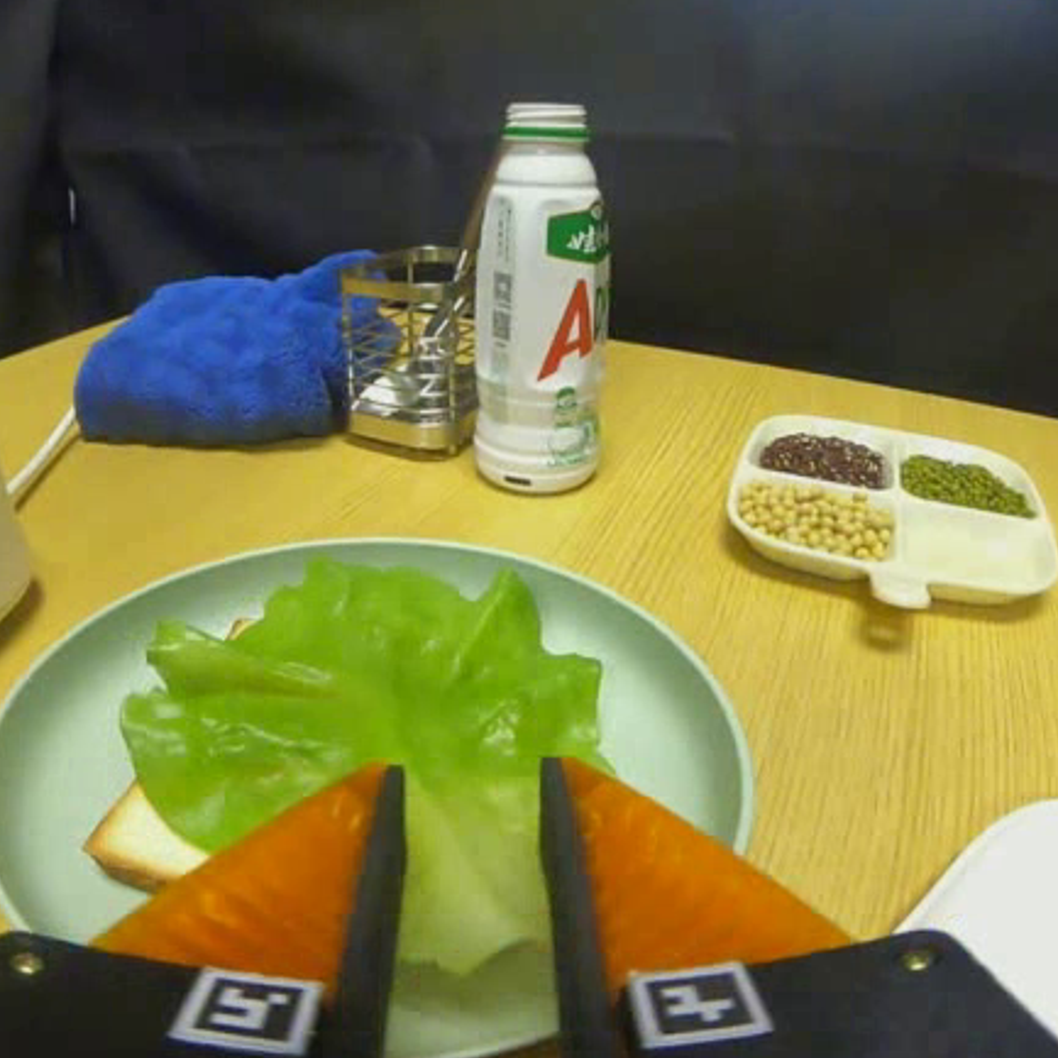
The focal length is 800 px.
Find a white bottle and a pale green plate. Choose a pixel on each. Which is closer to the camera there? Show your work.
White bottle: pixel (541, 304), depth ≈ 35.8 cm
Pale green plate: pixel (45, 741), depth ≈ 18.9 cm
Comparison: 18.9 < 35.8
Closer: pale green plate
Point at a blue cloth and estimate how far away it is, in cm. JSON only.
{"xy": [218, 357], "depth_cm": 42.8}
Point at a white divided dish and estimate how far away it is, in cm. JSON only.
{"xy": [902, 553], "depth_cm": 30.8}
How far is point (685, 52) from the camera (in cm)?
57.7
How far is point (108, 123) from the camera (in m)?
0.877
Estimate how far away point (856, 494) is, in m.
0.355
